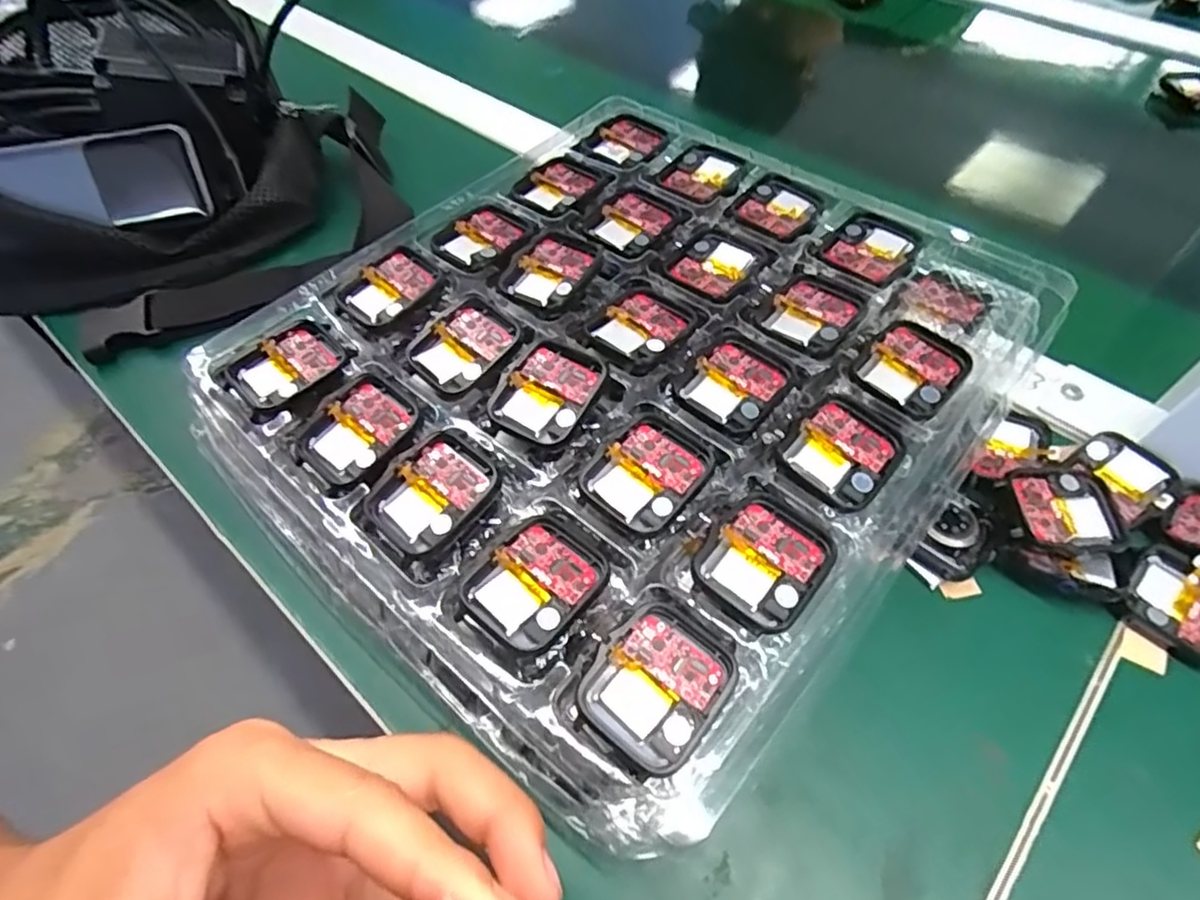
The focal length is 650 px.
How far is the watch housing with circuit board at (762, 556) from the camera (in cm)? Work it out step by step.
Edges: (716, 526), (810, 599)
True span ≈ 4.0 cm
Apparent span = √((810 - 716)² + (599 - 526)²) = 119 px
Distance from the camera = focal length × true span / apparent span = 650 × 4.0 / 119 = 21.8 cm
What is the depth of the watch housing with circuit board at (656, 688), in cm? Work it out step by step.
Edges: (700, 624), (614, 746)
True span ≈ 4.5 cm
Apparent span = √((700 - 614)² + (746 - 624)²) = 149 px
Distance from the camera = focal length × true span / apparent span = 650 × 4.5 / 149 = 19.6 cm
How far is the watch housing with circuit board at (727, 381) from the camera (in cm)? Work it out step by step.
Edges: (753, 342), (693, 413)
True span ≈ 3.7 cm
Apparent span = √((753 - 693)² + (413 - 342)²) = 93 px
Distance from the camera = focal length × true span / apparent span = 650 × 3.7 / 93 = 25.9 cm
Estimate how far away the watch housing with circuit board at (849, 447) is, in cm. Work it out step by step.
Edges: (800, 423), (884, 483)
True span ≈ 3.8 cm
Apparent span = √((884 - 800)² + (483 - 423)²) = 103 px
Distance from the camera = focal length × true span / apparent span = 650 × 3.8 / 103 = 24.0 cm
